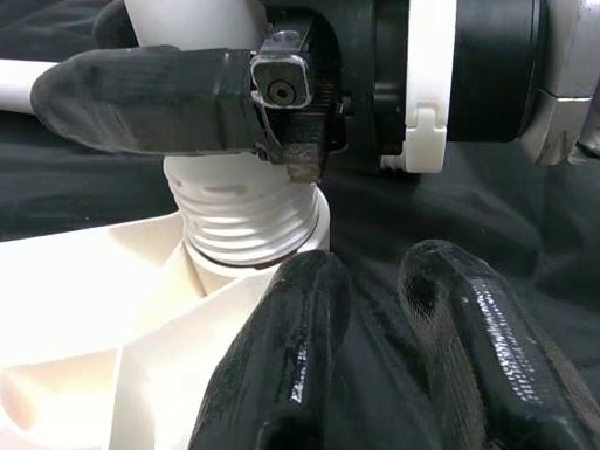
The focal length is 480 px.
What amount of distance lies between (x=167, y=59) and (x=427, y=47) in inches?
2.11

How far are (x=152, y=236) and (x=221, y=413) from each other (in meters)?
0.135

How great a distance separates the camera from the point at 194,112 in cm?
10.2

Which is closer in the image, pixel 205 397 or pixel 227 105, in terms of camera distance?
pixel 205 397

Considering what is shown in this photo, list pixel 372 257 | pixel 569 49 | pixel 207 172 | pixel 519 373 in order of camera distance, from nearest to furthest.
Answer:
1. pixel 519 373
2. pixel 569 49
3. pixel 207 172
4. pixel 372 257

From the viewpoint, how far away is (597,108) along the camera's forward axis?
100 millimetres

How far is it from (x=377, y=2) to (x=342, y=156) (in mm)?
36

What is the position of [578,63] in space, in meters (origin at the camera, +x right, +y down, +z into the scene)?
(0.055, -0.032, 0.091)

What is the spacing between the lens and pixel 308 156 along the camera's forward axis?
0.106m

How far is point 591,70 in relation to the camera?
91mm

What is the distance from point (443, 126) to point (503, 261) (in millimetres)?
118

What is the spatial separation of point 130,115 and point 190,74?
0.016m

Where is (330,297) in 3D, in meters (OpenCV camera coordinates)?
(0.005, 0.012, 0.081)

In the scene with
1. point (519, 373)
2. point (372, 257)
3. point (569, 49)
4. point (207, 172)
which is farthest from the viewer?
point (372, 257)

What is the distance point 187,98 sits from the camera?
10.0 centimetres

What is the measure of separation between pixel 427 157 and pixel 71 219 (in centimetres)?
17.6

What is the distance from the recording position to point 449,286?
0.241ft

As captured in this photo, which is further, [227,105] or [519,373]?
[227,105]

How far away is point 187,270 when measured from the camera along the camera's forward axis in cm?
16.8

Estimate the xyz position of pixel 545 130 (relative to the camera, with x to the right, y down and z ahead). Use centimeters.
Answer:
(5.5, -2.1, 10.3)

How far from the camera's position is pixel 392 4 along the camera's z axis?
9.6 centimetres

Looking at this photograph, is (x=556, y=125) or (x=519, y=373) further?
(x=556, y=125)

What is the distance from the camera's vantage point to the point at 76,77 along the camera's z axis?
107 mm
